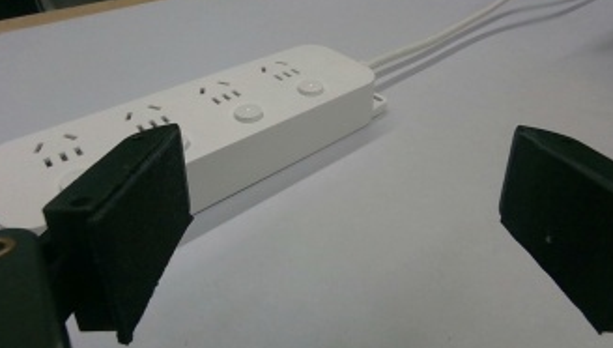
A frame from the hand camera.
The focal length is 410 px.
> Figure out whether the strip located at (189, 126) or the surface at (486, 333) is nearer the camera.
surface at (486, 333)
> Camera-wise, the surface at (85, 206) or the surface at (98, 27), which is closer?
surface at (85, 206)
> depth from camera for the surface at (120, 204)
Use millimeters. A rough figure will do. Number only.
74
